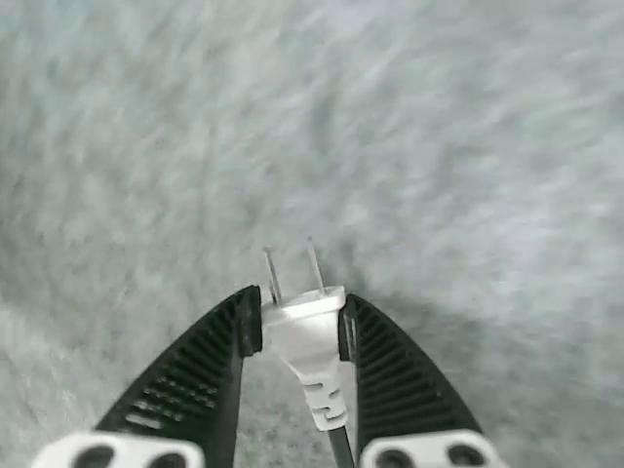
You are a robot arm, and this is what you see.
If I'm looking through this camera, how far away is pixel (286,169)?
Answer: 13.3 cm.
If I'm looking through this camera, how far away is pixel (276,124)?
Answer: 12.8 cm.
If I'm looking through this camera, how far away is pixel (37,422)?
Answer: 25.5 cm.
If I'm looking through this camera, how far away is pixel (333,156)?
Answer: 12.6 cm.
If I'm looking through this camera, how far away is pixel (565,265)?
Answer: 11.8 cm.
